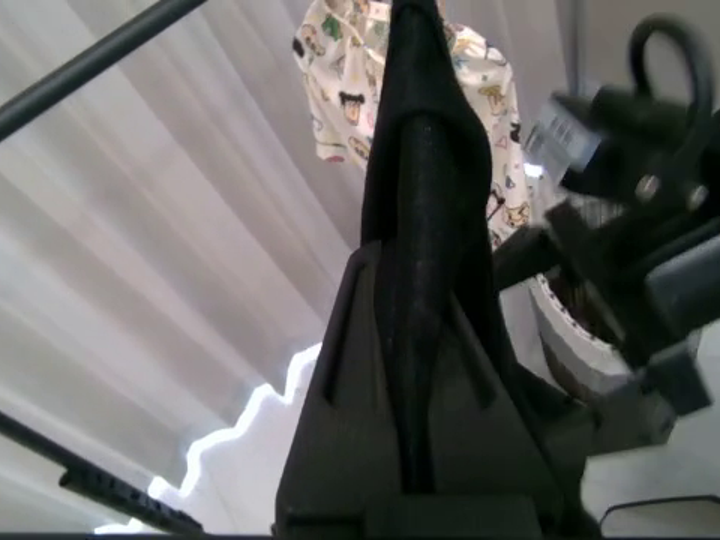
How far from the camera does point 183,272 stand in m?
1.294

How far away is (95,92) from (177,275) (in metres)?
0.486

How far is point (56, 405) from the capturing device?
1.208m

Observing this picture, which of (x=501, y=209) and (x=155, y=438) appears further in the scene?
(x=155, y=438)

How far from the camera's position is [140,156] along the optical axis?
1.115m

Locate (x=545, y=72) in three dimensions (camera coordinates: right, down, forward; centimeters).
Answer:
(65.4, -69.7, 173.1)

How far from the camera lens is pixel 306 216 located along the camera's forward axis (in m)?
1.452

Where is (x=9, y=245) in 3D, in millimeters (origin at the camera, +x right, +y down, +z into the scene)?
(-756, -53, 1024)

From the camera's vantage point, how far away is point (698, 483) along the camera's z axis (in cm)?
102.2

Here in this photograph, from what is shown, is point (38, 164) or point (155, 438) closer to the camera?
point (38, 164)

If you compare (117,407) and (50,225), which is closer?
(50,225)

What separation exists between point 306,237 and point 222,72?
53.4 centimetres

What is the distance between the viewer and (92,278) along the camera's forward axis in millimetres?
1156

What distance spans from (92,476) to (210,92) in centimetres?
86.1

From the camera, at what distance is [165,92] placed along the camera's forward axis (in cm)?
108.5

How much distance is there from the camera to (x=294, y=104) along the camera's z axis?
128.4 centimetres

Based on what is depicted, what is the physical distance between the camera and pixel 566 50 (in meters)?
1.697

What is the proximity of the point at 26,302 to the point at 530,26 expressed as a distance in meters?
1.665

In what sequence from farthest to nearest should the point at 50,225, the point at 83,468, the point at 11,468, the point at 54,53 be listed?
the point at 11,468
the point at 50,225
the point at 54,53
the point at 83,468

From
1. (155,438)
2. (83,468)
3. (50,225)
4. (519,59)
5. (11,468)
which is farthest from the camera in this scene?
(519,59)

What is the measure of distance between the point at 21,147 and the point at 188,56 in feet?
1.304

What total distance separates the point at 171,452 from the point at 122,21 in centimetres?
118.9

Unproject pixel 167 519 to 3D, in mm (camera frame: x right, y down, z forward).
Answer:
(-304, 395, 755)
